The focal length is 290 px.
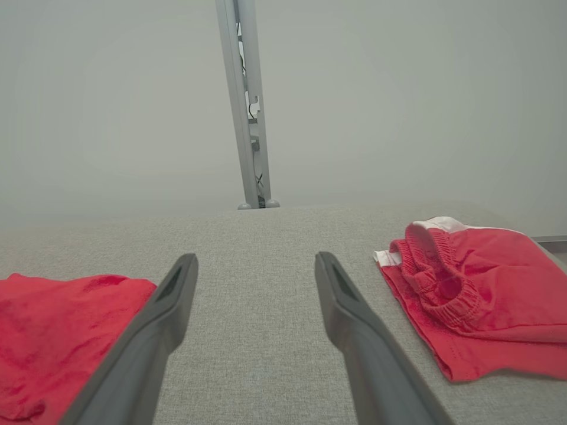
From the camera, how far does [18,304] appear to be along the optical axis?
228mm

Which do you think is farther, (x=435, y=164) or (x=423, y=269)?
(x=435, y=164)

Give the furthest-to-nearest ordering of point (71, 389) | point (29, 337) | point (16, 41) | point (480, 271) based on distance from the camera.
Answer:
point (16, 41) → point (480, 271) → point (29, 337) → point (71, 389)

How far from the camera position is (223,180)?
2.508 feet

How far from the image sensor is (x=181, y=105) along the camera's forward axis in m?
0.676

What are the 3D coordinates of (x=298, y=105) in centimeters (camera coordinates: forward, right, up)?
(69.4, 3.1, 24.3)

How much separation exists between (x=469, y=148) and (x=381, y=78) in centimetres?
27.2

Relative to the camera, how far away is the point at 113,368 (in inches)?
2.23

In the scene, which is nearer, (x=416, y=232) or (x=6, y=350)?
(x=6, y=350)

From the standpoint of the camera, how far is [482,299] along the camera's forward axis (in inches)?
9.76

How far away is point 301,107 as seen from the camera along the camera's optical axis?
0.696 meters

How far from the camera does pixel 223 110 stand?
68.9 centimetres

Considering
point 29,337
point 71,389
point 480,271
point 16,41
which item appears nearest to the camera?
point 71,389

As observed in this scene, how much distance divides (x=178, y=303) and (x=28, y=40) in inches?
32.91

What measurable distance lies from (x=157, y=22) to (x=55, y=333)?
24.90 inches

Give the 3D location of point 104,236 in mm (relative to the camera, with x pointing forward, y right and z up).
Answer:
(429, -280, -36)

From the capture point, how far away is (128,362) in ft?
0.194

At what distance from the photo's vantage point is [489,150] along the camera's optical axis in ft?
2.417

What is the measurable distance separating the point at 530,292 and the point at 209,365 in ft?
0.879

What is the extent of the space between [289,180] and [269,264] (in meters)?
0.466

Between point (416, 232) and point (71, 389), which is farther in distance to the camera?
point (416, 232)

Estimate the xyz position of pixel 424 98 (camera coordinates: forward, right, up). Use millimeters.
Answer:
(685, 304, 247)

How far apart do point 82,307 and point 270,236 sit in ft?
0.768
